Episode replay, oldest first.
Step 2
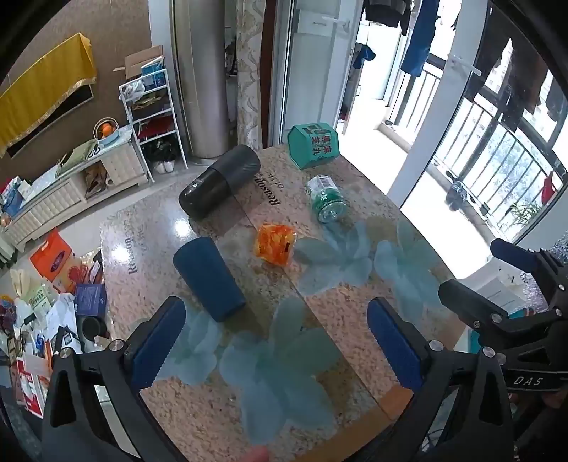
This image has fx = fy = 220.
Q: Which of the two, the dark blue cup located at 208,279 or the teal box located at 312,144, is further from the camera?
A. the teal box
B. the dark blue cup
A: A
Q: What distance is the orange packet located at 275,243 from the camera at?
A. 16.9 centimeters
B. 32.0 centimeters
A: B
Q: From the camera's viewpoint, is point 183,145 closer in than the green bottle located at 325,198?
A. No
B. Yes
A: A
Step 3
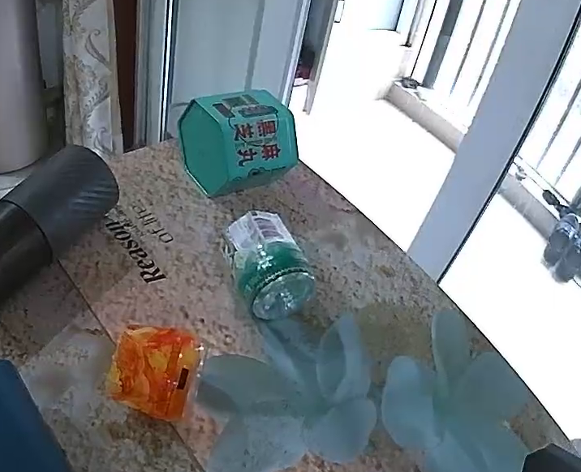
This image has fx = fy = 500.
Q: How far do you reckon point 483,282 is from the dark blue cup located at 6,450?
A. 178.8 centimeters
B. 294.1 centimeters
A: A
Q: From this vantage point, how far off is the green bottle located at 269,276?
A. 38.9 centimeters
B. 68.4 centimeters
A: A
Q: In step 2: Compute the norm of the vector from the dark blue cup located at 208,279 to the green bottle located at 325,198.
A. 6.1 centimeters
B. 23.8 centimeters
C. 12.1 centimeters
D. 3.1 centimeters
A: B
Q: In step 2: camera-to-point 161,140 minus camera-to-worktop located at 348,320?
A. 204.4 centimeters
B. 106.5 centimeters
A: B
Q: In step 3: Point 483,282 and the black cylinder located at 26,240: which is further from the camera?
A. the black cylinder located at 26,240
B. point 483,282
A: B
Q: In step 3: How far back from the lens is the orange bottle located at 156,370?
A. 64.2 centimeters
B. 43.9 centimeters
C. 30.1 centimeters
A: C
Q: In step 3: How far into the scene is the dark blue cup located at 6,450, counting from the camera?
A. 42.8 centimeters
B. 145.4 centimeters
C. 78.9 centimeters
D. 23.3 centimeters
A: D
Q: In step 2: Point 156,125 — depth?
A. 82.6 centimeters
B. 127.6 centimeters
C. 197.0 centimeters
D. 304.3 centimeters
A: B
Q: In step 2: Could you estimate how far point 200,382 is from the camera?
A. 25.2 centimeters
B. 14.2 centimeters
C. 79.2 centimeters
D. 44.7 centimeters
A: A
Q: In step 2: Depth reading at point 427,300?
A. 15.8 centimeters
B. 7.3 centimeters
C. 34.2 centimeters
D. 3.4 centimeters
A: C
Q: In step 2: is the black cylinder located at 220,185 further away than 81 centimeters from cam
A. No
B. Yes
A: A
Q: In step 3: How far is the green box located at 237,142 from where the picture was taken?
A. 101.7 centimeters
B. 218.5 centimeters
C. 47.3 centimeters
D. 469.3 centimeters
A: C
